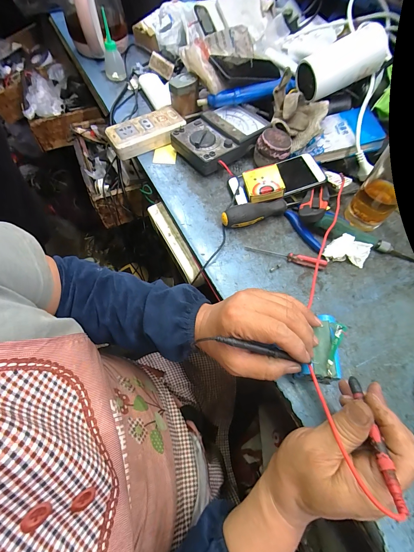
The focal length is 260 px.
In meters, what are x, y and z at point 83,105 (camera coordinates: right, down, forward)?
(-0.384, -0.528, 0.797)

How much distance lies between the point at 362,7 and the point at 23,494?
0.923 metres

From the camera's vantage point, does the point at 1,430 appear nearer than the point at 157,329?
Yes

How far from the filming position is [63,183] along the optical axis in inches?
61.20

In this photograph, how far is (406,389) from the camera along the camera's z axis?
309 mm

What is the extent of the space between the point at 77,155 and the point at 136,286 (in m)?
0.483

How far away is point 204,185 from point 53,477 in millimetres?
437

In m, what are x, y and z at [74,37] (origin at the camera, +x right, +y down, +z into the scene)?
(-0.363, -0.652, 0.702)

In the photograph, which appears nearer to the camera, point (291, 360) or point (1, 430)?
point (1, 430)

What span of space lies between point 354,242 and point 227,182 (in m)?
0.235

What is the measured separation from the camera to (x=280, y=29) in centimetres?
64.0

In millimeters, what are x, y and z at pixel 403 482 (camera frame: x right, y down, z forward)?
(139, 147, 182)

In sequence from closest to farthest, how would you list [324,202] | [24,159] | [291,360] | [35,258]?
1. [291,360]
2. [35,258]
3. [324,202]
4. [24,159]

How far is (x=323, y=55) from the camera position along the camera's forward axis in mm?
441

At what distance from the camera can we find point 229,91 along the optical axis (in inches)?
19.71

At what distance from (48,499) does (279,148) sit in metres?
0.520

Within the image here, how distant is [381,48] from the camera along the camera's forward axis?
1.417 ft

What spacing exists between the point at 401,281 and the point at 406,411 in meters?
0.185

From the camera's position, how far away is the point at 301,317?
270mm

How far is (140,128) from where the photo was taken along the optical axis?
0.502 metres

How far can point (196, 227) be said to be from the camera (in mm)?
425

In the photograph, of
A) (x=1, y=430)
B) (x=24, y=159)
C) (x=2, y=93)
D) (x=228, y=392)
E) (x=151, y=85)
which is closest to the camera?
(x=1, y=430)

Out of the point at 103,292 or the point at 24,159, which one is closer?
the point at 103,292
